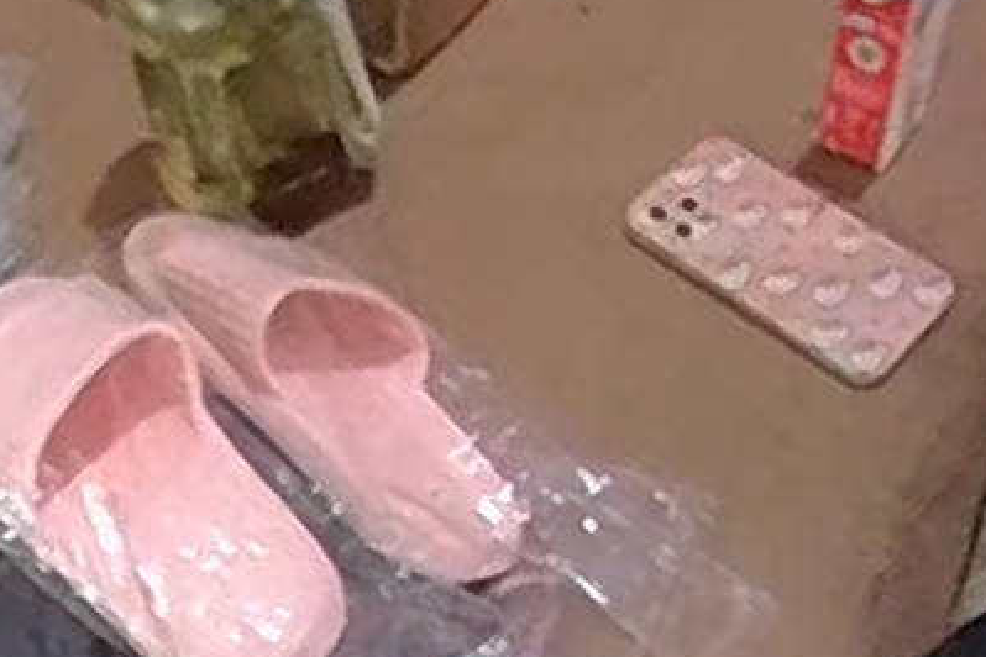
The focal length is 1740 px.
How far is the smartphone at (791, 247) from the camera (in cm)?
90.6
